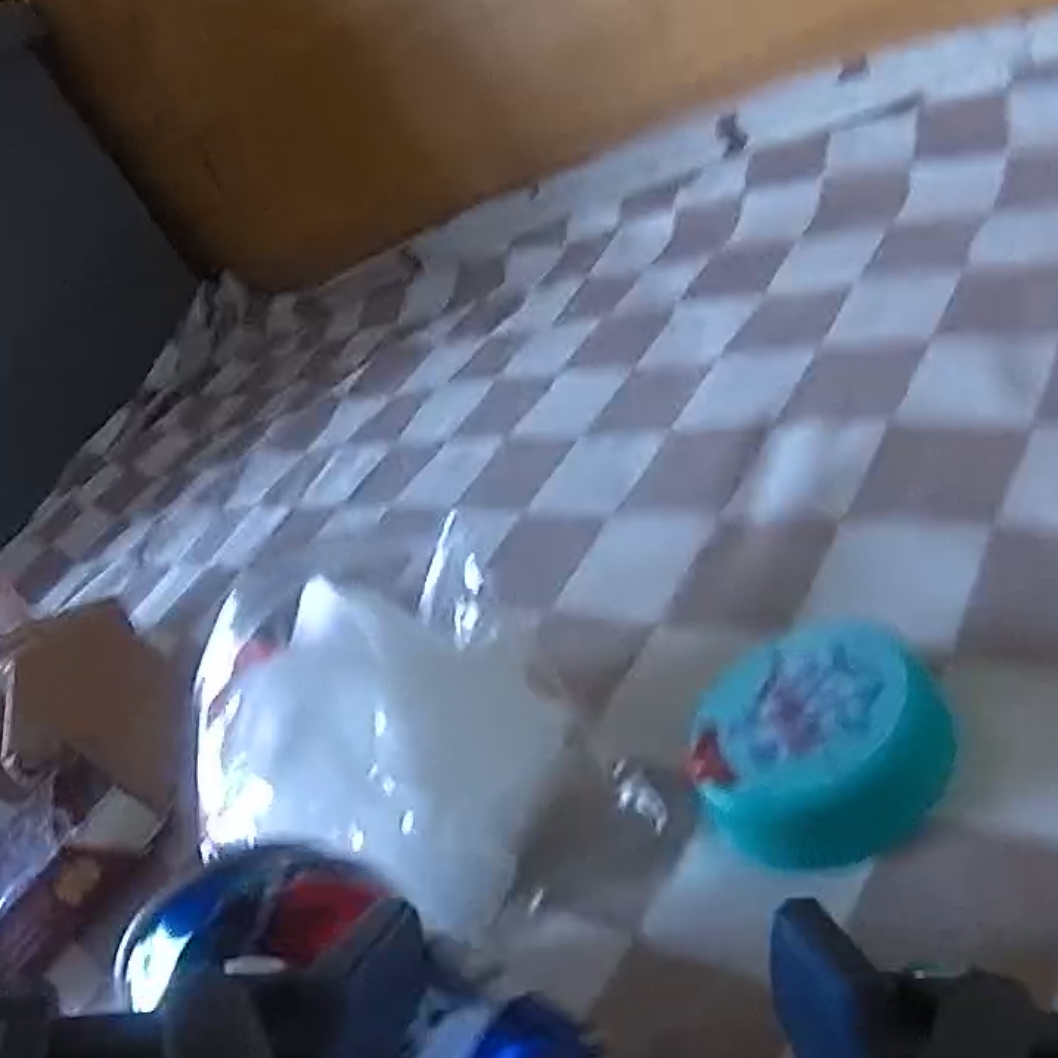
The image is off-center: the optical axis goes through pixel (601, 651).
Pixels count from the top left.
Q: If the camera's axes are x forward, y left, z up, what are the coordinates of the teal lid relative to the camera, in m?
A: (0.189, -0.039, -0.015)
